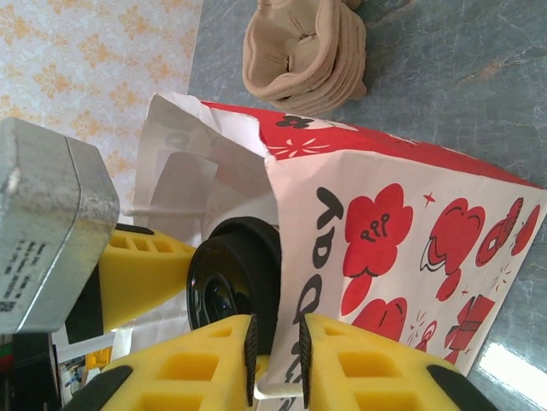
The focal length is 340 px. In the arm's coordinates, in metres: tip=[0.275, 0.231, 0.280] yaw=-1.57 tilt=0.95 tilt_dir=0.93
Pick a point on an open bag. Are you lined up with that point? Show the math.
Open bag: pixel (402, 241)
Going straight down, the gripper lands at: (463, 274)
Offset right in the image: about 0.001 m
Offset up in the image: about 0.022 m
Image right, in the arm's axes = (cos(yaw), sin(yaw)) = (cos(-1.57), sin(-1.57)) = (0.001, -1.000)
Image up, in the arm's axes = (-sin(yaw), cos(yaw)) = (1.000, 0.001)
Move = offset right * image right + offset up * image up = 0.001 * (0.001, -1.000) + 0.022 * (1.000, 0.001) = (0.022, -0.001) m
Goal = tip + move = (0.275, 0.231) + (0.022, -0.001) = (0.297, 0.230) m
Length of the move = sqrt(0.022^2 + (-0.001)^2) = 0.022 m
Lined up (within 0.02 m)? 0.022 >= 0.02, so no
